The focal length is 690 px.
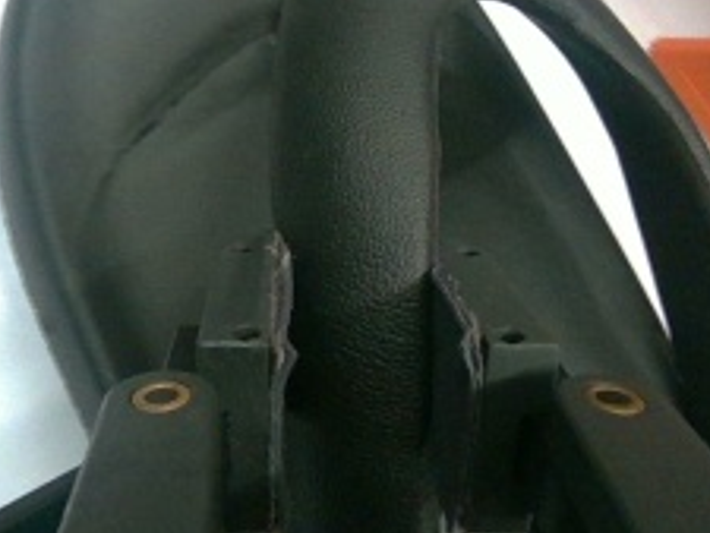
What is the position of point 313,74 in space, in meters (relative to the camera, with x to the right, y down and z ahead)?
(-0.006, -0.027, 0.096)

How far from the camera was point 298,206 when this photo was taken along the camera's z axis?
9.4 centimetres

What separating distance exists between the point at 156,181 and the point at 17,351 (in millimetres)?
51

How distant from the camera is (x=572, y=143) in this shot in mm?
182

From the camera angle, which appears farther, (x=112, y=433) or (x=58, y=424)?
(x=58, y=424)

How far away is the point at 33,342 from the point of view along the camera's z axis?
14.0 centimetres

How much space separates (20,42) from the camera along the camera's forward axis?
0.12 m

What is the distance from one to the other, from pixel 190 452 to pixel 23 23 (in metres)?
0.10

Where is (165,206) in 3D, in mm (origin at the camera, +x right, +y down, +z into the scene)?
(-35, -11, 123)

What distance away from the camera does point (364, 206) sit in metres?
0.09

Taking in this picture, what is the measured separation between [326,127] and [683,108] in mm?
115

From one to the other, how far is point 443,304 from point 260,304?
0.075ft

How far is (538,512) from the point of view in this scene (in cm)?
7.8

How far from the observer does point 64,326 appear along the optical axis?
10.4 cm

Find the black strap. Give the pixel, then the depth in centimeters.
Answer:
(358, 159), 9.2 centimeters

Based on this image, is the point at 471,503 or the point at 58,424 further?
the point at 58,424

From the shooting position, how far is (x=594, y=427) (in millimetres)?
71

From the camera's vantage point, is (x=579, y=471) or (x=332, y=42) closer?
(x=579, y=471)
